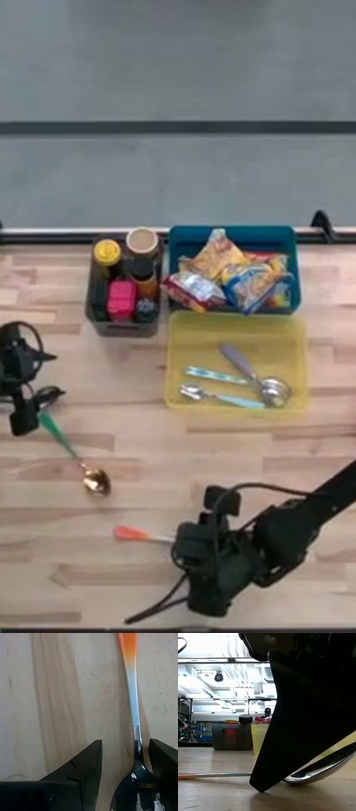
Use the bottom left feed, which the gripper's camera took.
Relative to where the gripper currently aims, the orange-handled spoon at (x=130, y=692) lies 0.001 m to the right and 0.036 m up.
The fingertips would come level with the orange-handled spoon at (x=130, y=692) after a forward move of 0.018 m.
